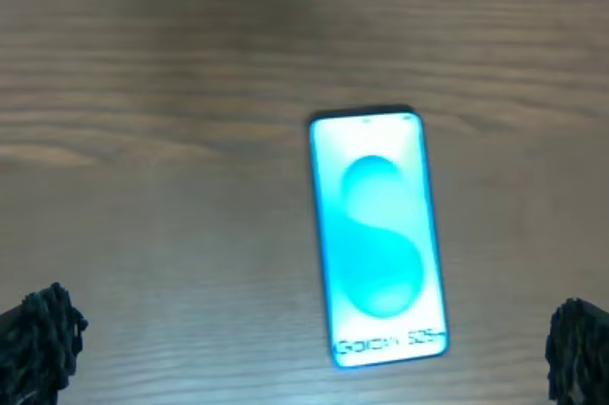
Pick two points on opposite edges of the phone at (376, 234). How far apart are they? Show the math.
Actual span: about 7.5 cm
Opposite edges: (320, 241), (436, 228)
Apparent span = sqrt((436 - 320)^2 + (241 - 228)^2) = 117 px
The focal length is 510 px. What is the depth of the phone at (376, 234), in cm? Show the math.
Depth = focal length * actual span / apparent span = 510 * 7.5 / 117 = 32.7 cm
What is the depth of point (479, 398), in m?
0.322
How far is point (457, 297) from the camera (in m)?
0.330
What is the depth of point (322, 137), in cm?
32.2
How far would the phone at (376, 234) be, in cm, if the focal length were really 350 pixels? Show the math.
Depth = focal length * actual span / apparent span = 350 * 7.5 / 117 = 22.4 cm
